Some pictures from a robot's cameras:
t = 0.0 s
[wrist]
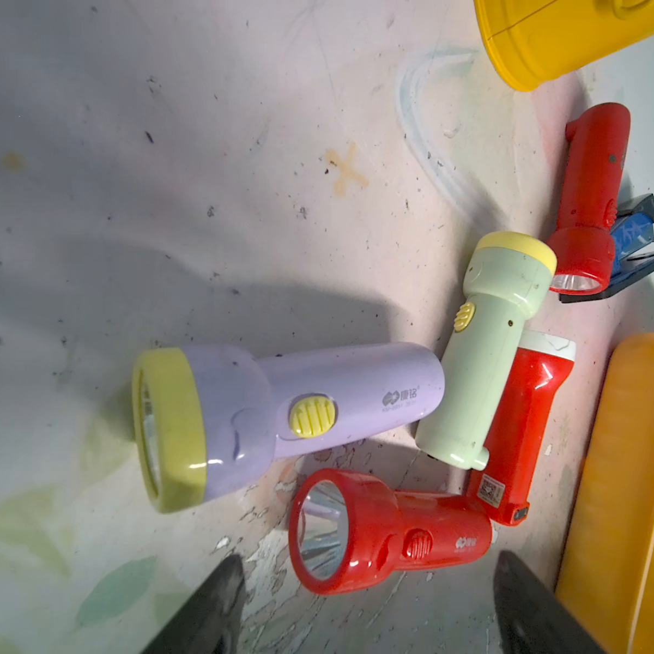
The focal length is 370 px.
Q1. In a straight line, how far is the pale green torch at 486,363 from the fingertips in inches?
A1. 4.9

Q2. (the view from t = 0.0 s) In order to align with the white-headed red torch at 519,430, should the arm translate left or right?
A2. right

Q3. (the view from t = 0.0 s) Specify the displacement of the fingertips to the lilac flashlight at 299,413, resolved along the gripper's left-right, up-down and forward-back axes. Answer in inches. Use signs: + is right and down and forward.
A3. -0.9, -0.7, +1.4

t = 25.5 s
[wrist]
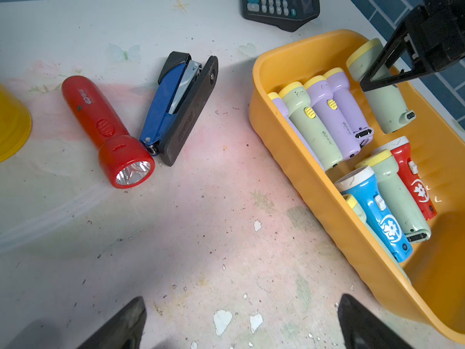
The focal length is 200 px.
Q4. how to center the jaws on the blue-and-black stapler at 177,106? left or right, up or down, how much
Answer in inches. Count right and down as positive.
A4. -3.1, -2.5

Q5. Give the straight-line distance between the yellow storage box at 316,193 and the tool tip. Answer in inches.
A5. 6.6

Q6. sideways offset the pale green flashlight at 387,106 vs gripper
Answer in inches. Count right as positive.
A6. +8.1

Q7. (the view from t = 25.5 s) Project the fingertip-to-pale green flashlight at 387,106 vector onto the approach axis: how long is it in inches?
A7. 9.2

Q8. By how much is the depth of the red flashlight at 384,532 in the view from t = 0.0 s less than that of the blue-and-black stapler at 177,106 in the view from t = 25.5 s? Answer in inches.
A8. 3.5

